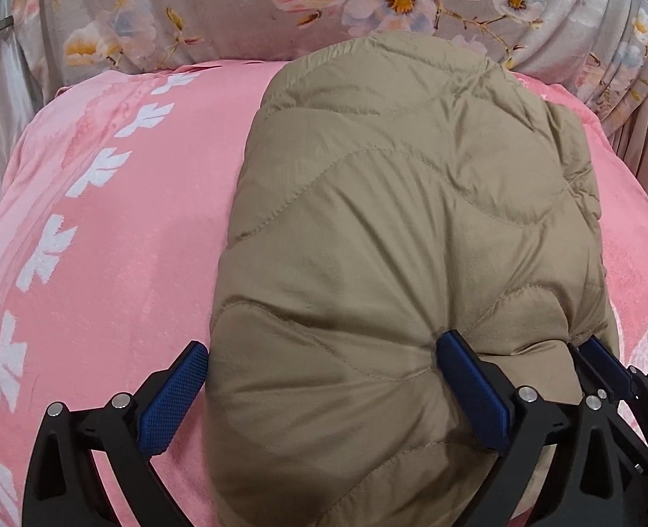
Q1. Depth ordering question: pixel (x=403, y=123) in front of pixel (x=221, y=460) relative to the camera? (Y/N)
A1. N

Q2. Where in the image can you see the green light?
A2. Green light not found

